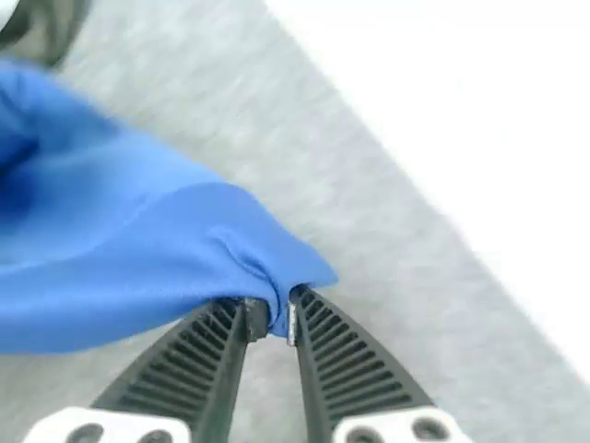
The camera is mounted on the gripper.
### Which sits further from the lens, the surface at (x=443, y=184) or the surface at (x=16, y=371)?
surface at (x=443, y=184)

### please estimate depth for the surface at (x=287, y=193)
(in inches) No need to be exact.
16

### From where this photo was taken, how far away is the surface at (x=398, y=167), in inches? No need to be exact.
18

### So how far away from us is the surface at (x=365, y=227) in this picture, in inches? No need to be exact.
17

